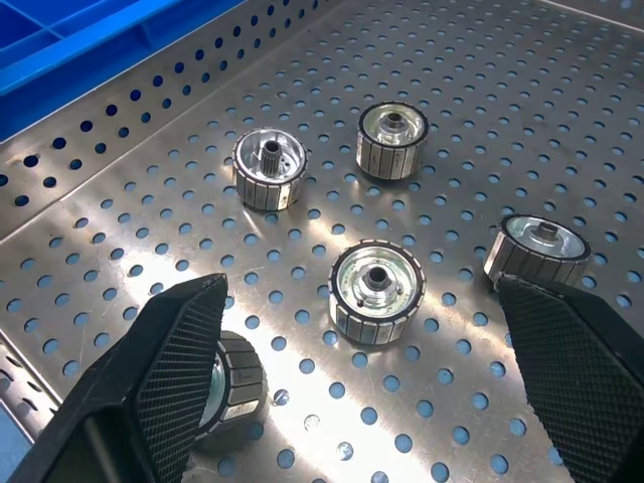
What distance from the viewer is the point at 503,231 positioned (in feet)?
0.59

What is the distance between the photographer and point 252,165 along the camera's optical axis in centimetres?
21.1

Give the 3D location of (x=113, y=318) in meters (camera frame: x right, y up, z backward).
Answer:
(-0.096, -0.037, -0.187)

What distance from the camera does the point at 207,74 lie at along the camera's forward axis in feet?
0.87

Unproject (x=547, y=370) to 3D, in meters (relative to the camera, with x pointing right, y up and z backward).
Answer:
(0.047, -0.027, -0.080)

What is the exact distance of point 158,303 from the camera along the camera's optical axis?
0.08m

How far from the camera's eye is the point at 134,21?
0.21 m

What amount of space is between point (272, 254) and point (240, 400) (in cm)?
8.3

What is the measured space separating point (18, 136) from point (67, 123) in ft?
0.08

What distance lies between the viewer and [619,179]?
235 mm

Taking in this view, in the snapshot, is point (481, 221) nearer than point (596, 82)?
Yes

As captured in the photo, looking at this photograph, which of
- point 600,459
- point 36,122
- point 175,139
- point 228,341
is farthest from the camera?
point 175,139

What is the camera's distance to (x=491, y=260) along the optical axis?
0.19 meters

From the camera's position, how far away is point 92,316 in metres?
0.19

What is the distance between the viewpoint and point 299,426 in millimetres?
163

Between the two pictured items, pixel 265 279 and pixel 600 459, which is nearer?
pixel 600 459

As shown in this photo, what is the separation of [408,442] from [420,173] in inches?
5.81

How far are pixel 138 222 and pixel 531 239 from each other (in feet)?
0.65

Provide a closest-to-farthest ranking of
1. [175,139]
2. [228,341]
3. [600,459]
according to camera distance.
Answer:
1. [600,459]
2. [228,341]
3. [175,139]

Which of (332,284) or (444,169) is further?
(444,169)

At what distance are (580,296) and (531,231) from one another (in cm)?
11.7

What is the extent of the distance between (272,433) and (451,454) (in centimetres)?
7.3

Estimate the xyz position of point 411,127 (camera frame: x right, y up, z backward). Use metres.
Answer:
(0.054, 0.065, -0.225)
